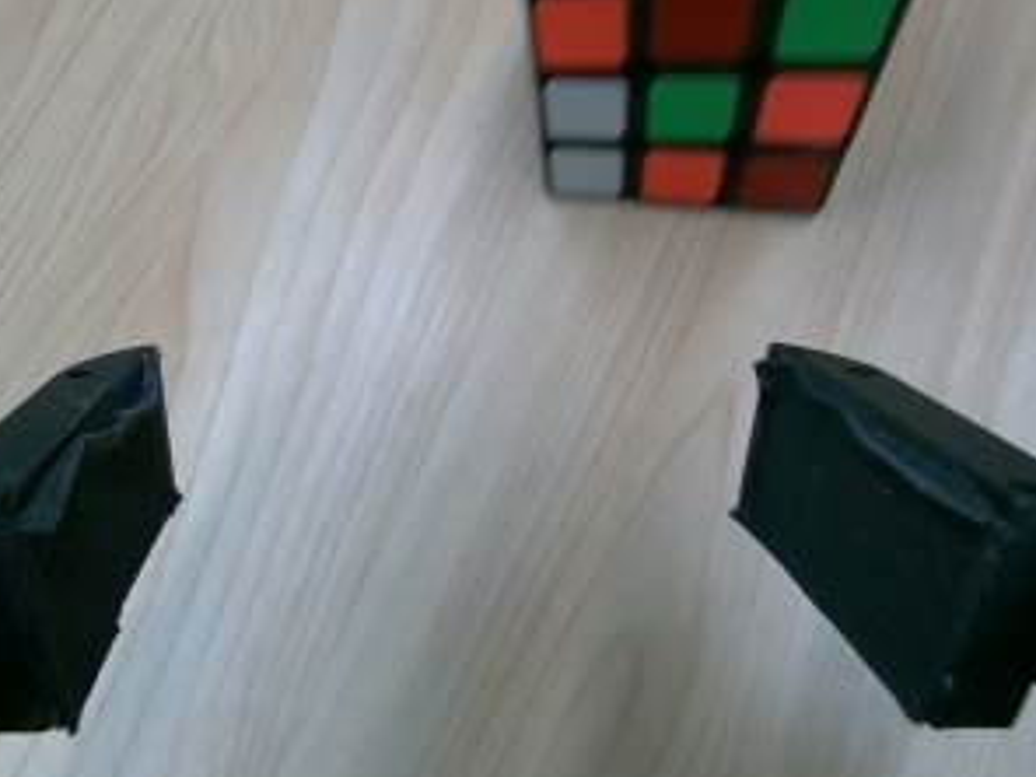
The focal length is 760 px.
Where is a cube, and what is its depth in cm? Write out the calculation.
Pixel: (712, 92)
Edge pixels: (540, 101), (866, 101)
Apparent size = 866 − 540 = 326 px
Physical size ≈ 5.5 cm
Distance from the camera = focal length × physical size / apparent size = 760 × 5.5 / 326 = 12.8 cm
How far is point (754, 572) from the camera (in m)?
0.132
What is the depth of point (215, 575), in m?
0.154
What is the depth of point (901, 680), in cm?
7.7
